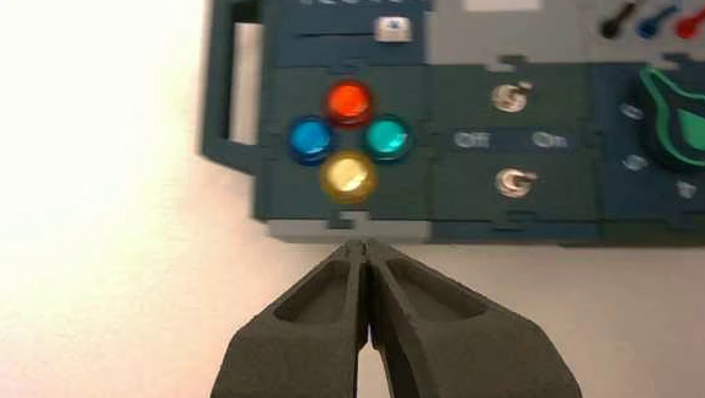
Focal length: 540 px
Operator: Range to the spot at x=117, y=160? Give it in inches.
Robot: Roughly 17.0 inches.
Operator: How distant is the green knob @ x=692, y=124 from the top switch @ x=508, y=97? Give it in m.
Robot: Best guess: 0.101 metres.
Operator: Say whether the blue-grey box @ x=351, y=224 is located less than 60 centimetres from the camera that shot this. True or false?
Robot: true
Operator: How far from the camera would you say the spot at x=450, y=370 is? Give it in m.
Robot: It's roughly 0.077 metres from the lens.
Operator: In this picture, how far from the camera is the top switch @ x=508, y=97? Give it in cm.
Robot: 33.6 centimetres or so.
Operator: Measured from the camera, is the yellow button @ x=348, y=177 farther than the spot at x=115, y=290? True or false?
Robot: false
